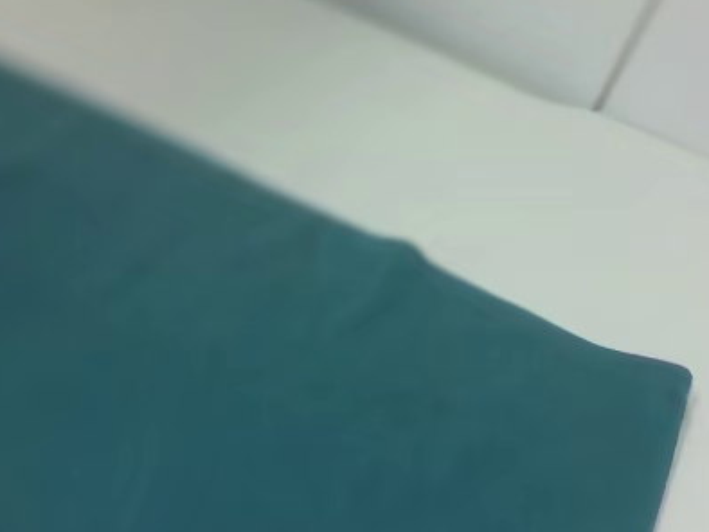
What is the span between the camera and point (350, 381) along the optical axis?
0.48m

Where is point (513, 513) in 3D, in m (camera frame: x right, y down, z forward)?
(0.066, 0.102, 0.444)

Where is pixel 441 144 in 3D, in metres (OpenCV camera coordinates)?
(0.056, -0.077, 0.701)

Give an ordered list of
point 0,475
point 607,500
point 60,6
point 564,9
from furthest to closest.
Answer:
point 564,9, point 60,6, point 607,500, point 0,475

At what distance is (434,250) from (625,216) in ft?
0.55

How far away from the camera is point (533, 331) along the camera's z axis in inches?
22.04

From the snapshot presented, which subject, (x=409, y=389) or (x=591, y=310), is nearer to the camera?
(x=409, y=389)

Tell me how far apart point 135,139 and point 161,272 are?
11.5 centimetres

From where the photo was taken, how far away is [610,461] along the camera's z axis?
0.49 metres

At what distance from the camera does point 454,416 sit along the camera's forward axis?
483 millimetres

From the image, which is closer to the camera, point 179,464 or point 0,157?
point 179,464

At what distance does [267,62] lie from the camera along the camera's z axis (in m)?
0.72

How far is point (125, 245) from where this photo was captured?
51.2cm

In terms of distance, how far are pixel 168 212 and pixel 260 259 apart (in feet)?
0.17

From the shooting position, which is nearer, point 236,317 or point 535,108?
point 236,317

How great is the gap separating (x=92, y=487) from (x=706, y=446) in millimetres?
295

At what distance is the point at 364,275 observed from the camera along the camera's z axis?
0.55 m

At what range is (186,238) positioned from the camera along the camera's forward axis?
0.53 m

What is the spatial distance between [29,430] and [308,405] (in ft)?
0.38

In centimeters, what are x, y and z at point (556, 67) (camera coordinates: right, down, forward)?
(15.1, -14.8, 82.3)

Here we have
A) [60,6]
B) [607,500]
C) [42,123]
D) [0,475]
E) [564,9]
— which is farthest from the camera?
[564,9]

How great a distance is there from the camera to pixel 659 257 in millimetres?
669

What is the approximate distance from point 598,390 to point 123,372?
0.764 feet
